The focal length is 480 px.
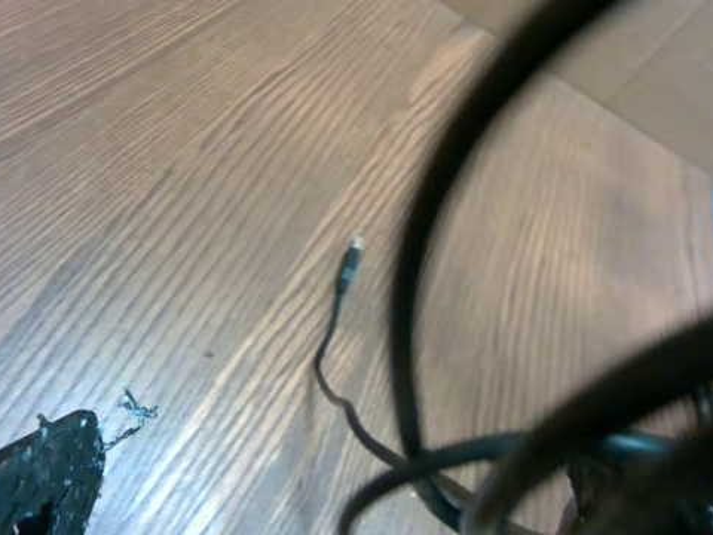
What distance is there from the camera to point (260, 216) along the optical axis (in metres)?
0.369

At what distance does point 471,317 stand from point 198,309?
214 mm

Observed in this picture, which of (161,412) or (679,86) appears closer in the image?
(161,412)

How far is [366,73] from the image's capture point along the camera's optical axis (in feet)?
1.712

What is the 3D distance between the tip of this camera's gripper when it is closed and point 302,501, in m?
0.207

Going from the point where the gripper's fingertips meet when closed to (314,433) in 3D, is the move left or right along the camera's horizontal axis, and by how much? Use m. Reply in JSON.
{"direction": "left", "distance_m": 0.023}

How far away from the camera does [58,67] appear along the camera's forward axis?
14.59 inches

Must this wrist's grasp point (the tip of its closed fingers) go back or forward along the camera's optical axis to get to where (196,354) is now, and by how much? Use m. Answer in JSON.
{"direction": "forward", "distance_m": 0.200}

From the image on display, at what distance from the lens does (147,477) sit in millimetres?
251

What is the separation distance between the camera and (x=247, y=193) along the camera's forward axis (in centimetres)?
37.5

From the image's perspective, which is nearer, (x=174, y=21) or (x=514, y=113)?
(x=174, y=21)

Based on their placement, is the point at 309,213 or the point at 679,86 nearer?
the point at 309,213

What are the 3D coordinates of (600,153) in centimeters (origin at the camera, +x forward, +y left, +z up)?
(61.9, -31.0, 14.4)

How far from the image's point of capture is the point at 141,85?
39.3 centimetres

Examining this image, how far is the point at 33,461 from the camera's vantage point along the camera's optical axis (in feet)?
0.238

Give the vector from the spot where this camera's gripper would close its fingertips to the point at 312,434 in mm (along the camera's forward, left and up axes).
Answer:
(202, 24, -69)

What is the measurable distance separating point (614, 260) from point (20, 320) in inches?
20.55

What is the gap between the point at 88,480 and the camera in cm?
8.8

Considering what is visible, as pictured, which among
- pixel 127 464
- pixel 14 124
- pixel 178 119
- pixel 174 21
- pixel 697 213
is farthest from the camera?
pixel 697 213

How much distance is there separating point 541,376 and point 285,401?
212 millimetres

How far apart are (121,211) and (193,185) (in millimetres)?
57

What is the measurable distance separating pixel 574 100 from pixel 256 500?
0.650 meters

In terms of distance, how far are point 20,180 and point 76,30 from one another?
169mm

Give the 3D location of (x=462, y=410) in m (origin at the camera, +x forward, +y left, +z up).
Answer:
(0.346, -0.075, -0.102)

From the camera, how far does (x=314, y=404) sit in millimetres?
307

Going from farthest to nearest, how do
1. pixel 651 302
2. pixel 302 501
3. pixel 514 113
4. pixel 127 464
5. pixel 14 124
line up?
pixel 514 113 > pixel 651 302 > pixel 14 124 > pixel 302 501 > pixel 127 464

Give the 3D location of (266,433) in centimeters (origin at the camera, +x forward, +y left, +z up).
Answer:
(28.7, 5.4, -9.9)
